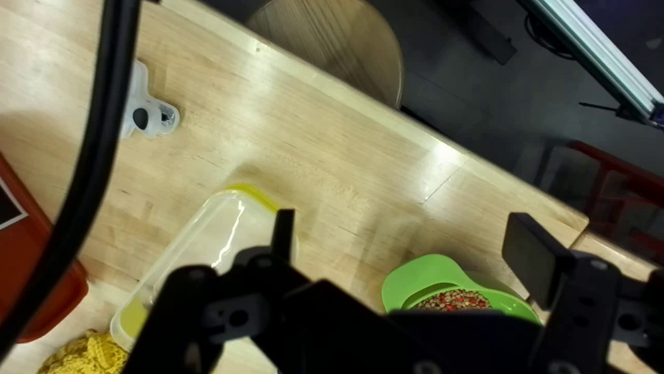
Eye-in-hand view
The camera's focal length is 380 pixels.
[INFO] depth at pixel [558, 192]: 1.503 m
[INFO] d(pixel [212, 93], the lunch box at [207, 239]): 0.174 m
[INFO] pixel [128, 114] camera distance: 0.386 m
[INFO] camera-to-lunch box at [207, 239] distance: 0.464 m
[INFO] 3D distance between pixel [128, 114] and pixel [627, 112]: 0.741 m
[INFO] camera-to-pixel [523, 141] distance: 1.446 m
